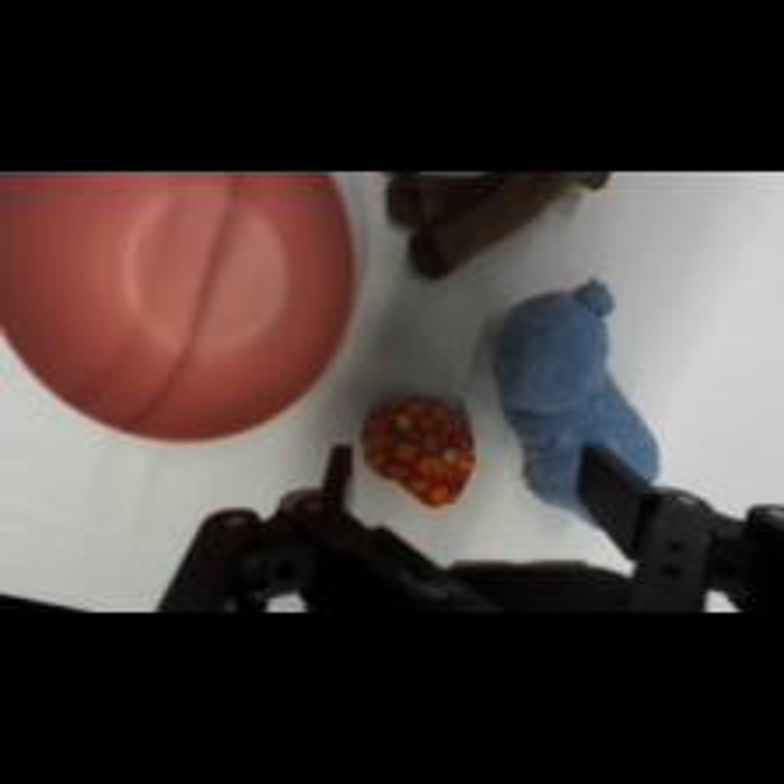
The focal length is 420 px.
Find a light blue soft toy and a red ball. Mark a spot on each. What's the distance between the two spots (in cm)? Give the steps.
Light blue soft toy: at (568, 400), depth ≈ 22.9 cm
Red ball: at (418, 449), depth ≈ 24.2 cm
Gap in the image plane ≈ 8.5 cm
Depth gap = 24.2 - 22.9 = 1.3 cm
Straight-line distance = √(gap in the image plane² + depth gap²) = √(8.5² + 1.3²) = 8.6 cm
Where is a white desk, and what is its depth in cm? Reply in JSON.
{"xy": [736, 299], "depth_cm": 29.6}
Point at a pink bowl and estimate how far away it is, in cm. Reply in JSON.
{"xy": [166, 299], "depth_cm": 26.0}
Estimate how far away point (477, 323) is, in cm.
28.4
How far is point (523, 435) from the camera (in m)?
0.269
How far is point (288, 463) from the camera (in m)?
0.293
